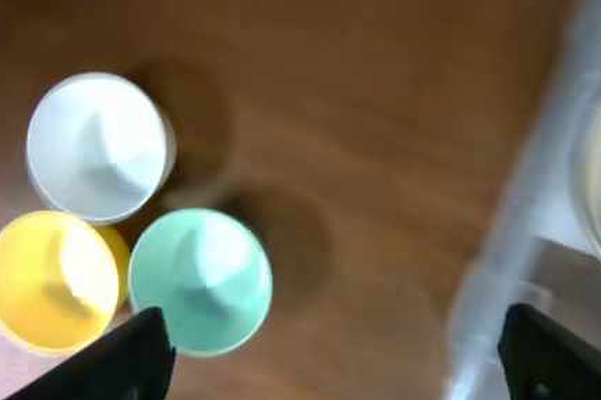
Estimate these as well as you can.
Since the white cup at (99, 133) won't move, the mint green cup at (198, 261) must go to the left in the image to meet it.
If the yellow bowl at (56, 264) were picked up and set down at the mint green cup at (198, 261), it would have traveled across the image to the right.
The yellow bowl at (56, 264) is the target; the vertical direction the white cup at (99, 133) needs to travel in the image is down.
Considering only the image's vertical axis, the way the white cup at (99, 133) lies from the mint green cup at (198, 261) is up.
